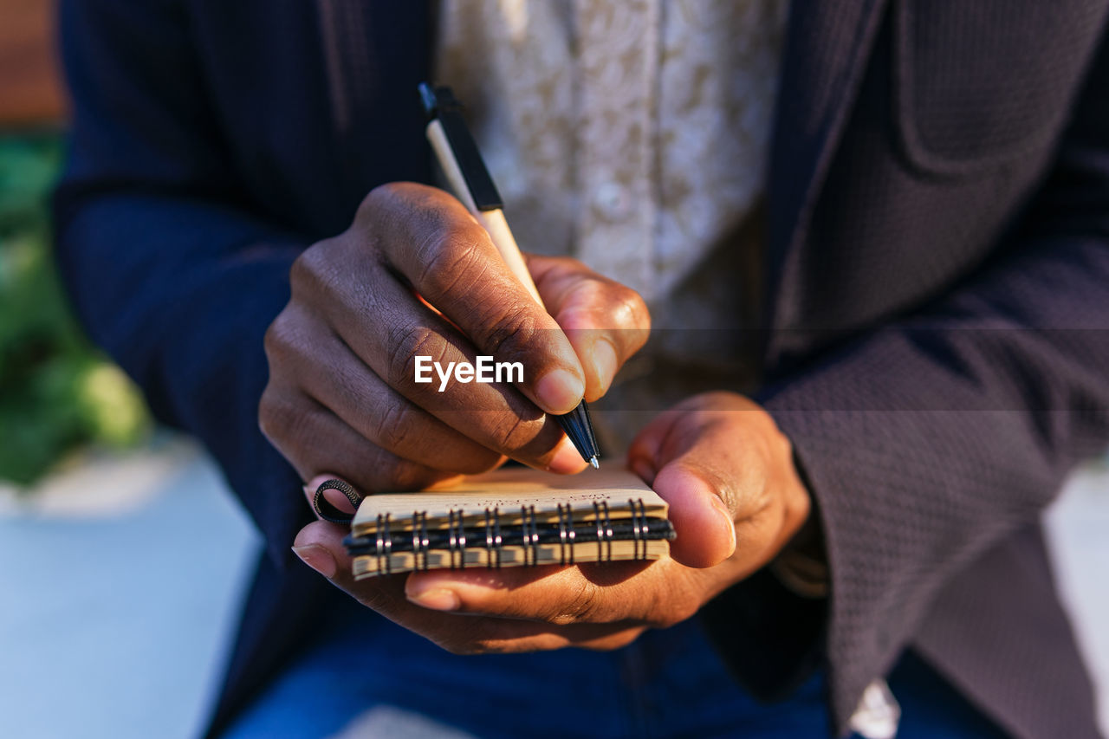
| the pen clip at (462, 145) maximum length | 4.4 cm |
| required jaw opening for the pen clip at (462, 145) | 0.7 cm |
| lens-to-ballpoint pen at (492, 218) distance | 29.6 cm |
